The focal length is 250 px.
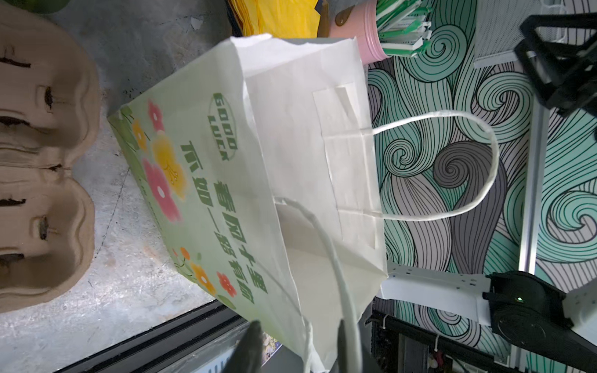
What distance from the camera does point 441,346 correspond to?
736mm

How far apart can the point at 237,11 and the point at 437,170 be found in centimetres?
66.8

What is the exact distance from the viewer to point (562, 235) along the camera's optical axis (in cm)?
57.1

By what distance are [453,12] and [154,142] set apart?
836 millimetres

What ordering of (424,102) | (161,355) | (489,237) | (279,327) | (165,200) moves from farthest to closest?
(424,102), (489,237), (161,355), (165,200), (279,327)

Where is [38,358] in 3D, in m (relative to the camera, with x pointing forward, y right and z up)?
(0.251, -0.265, -0.164)

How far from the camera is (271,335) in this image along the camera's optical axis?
213mm

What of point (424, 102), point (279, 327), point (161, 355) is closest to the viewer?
point (279, 327)

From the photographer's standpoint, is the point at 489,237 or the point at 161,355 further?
the point at 489,237

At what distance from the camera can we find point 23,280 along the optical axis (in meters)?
0.209

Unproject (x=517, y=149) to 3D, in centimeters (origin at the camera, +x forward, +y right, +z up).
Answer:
(61.3, 54.9, 8.5)

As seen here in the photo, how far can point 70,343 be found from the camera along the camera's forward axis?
0.269 meters

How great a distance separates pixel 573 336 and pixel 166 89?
510 mm

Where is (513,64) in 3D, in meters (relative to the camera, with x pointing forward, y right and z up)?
(0.613, 0.534, 0.283)

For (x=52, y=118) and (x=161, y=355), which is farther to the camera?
(x=161, y=355)

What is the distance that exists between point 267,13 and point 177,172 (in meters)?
0.292

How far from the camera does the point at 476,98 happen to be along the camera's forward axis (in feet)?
2.178

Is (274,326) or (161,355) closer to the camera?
(274,326)

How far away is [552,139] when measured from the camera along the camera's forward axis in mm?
572

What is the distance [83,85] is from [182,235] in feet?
0.498

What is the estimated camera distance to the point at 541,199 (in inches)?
22.88

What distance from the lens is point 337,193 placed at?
0.254m

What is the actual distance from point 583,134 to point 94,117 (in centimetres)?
87.1
